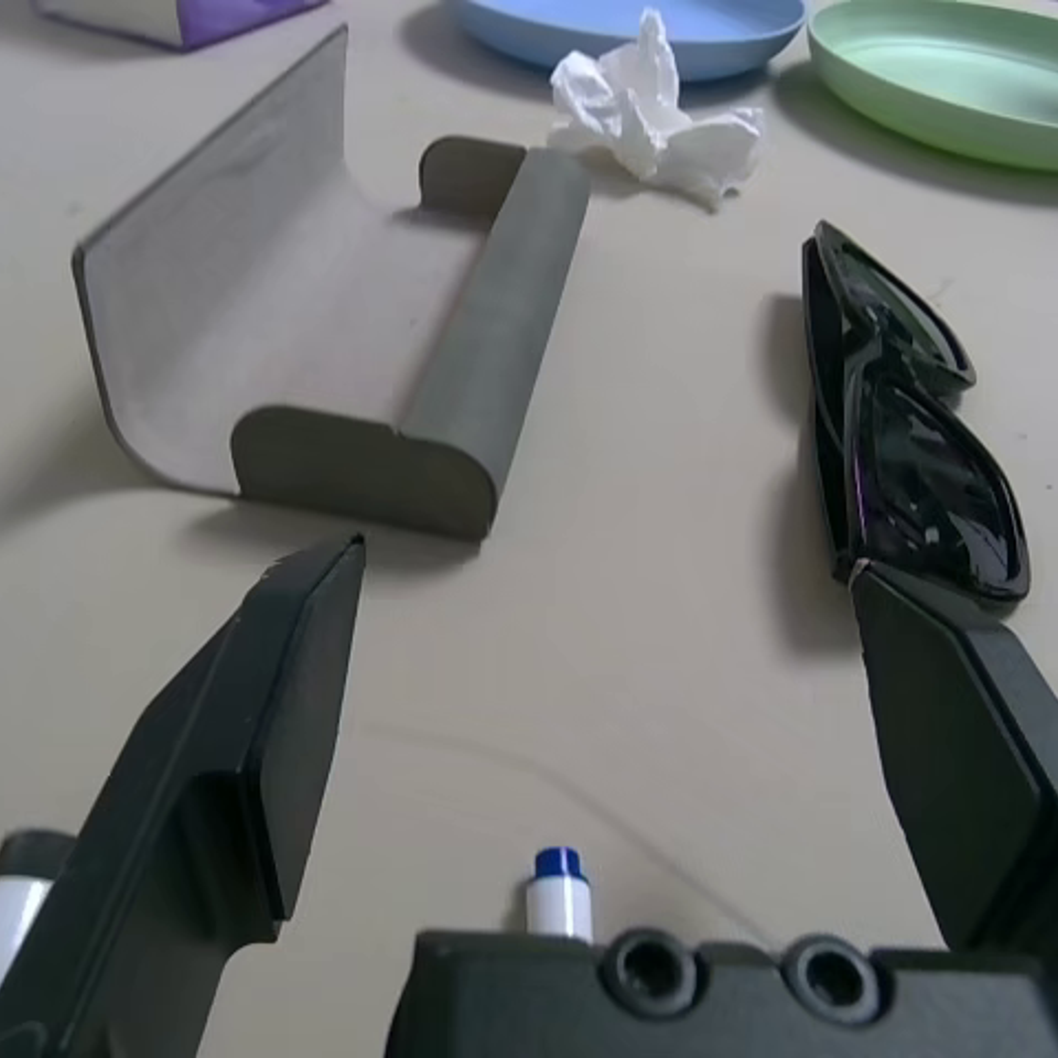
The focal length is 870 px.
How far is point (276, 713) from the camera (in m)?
0.086
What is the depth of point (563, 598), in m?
0.190
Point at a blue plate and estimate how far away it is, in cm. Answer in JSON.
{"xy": [713, 42], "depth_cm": 38.4}
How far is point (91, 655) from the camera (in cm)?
16.8
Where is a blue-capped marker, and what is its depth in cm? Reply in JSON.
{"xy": [556, 893], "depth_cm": 13.7}
